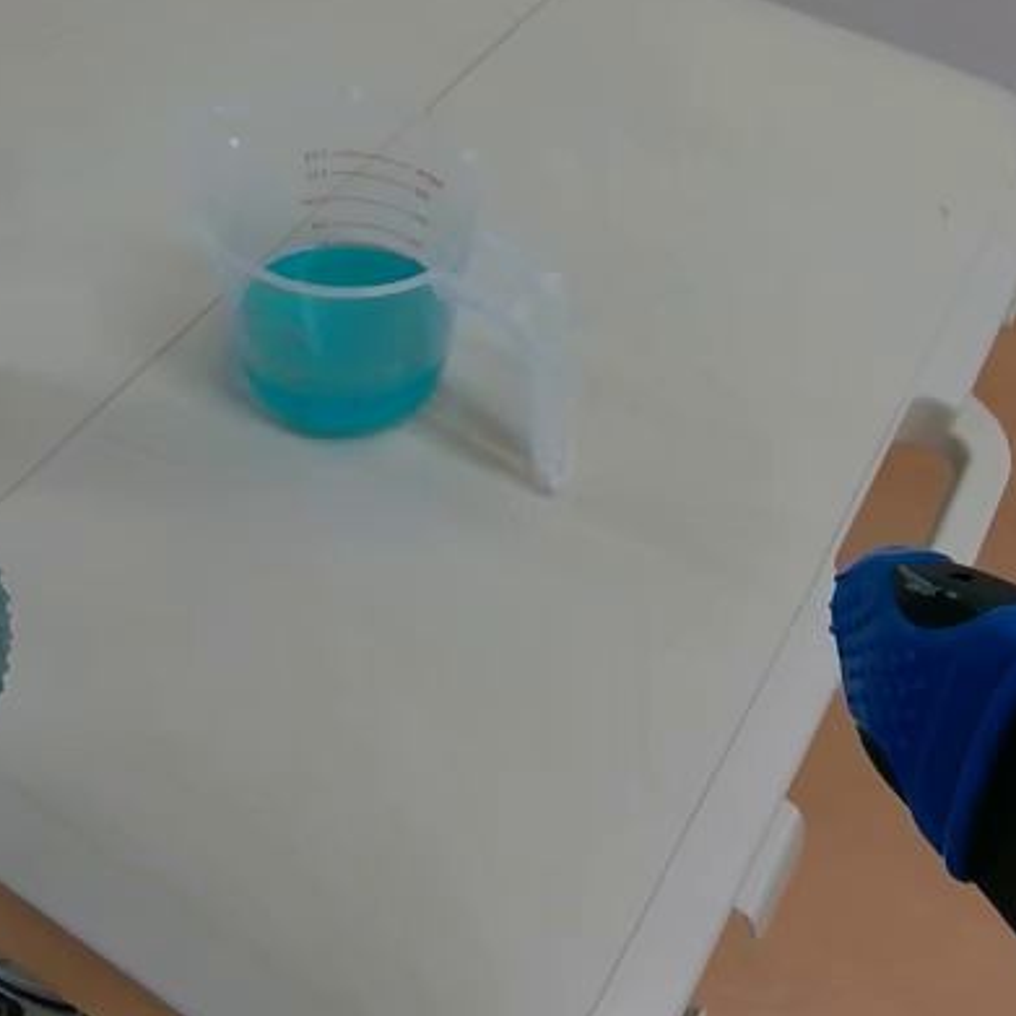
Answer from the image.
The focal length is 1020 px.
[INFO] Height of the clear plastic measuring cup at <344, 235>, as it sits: 82 millimeters
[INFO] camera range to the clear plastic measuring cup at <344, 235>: 375 millimeters
